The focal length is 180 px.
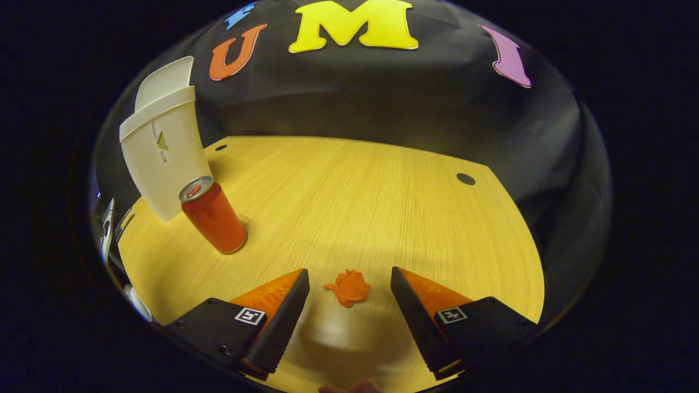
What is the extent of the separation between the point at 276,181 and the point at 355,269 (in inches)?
10.20

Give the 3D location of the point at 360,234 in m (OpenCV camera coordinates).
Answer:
(0.016, 0.054, 0.249)

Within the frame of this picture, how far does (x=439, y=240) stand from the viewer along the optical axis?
0.241 meters

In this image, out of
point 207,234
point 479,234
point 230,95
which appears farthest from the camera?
point 230,95

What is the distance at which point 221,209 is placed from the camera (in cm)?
16.7

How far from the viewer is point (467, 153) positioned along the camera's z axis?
18.41 inches

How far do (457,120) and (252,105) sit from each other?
664 millimetres

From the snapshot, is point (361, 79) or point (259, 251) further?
point (361, 79)

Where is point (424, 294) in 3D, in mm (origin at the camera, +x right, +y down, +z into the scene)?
(52, 73, 97)

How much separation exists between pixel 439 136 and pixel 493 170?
0.917 feet

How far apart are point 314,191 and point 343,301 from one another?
0.736 ft

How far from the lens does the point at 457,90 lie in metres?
0.305

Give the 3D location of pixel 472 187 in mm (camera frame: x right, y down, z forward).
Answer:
(312, -41, 365)

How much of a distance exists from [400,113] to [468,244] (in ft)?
1.358

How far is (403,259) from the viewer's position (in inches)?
8.51

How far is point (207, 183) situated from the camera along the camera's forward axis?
14.9 cm

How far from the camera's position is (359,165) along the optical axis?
408mm

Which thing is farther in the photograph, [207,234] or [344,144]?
[344,144]

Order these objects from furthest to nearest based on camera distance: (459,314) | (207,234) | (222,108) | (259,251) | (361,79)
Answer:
(222,108), (361,79), (259,251), (207,234), (459,314)

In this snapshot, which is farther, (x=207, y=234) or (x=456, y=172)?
(x=456, y=172)

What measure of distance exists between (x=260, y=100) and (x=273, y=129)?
144mm

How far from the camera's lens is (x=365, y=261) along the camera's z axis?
214 millimetres

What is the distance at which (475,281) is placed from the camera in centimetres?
17.7
